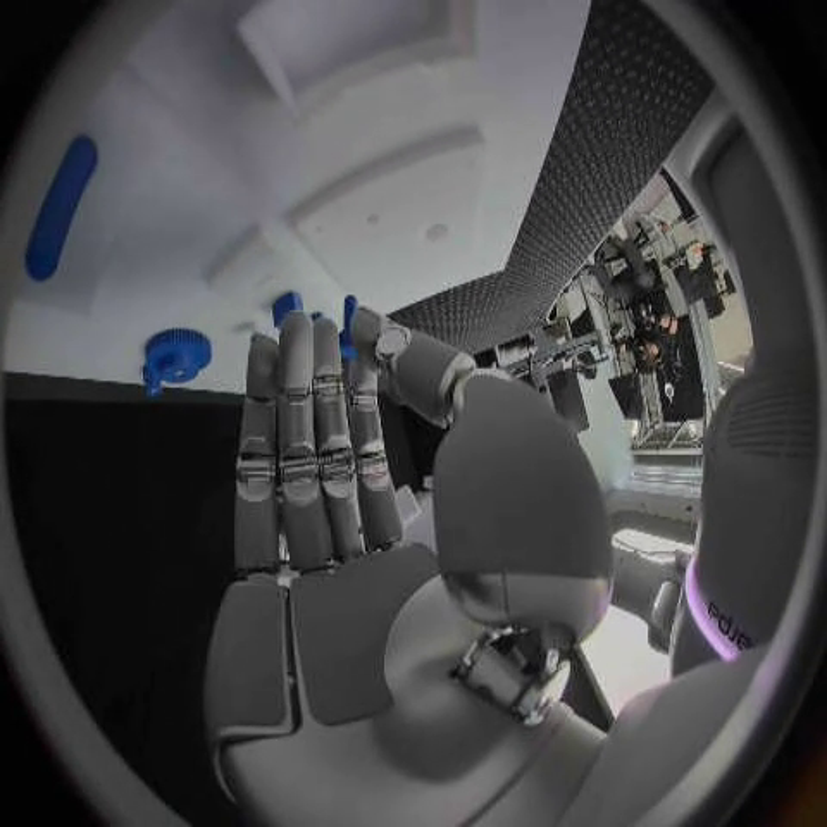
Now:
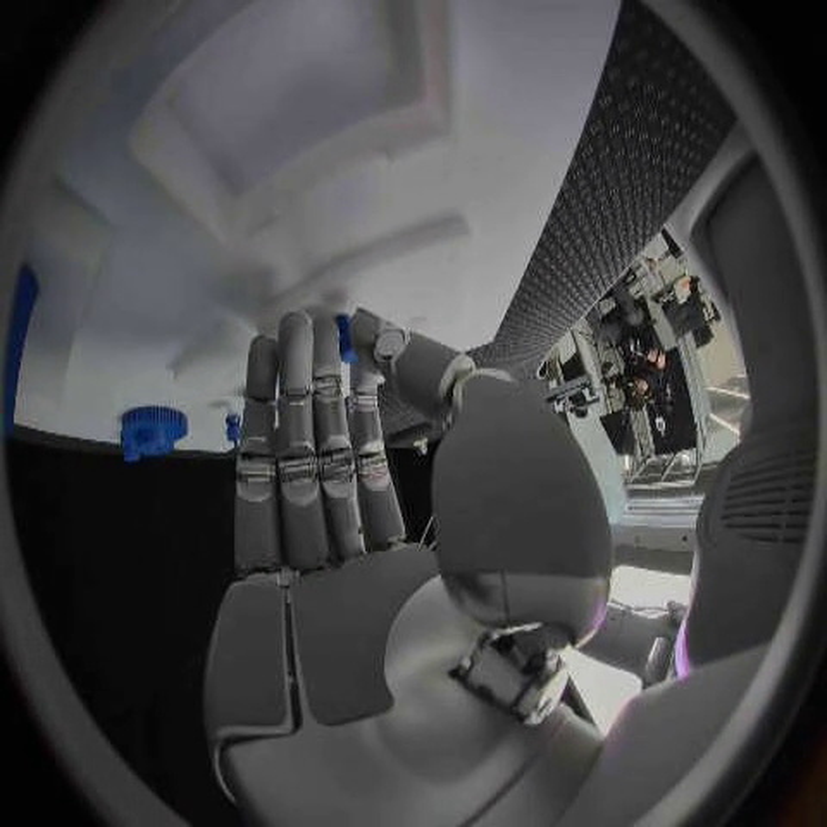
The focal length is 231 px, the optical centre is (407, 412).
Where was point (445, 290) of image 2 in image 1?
[462, 199]
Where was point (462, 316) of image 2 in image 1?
[477, 231]
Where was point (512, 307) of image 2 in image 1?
[523, 230]
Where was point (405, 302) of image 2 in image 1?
[427, 208]
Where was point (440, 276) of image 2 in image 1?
[458, 184]
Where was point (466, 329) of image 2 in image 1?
[478, 248]
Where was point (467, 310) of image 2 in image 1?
[482, 226]
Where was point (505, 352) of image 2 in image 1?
[516, 285]
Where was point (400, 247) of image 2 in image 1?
[426, 150]
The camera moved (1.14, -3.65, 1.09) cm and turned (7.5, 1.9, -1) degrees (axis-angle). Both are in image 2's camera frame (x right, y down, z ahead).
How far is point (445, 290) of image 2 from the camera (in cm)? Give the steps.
Match in image 1: (462, 199)
Lens distortion: too large to triangulate
Depth by eye ≈ 13.1 cm
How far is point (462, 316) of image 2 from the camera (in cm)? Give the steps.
Match in image 1: (477, 231)
Lens distortion: too large to triangulate
Depth by eye ≈ 16.7 cm
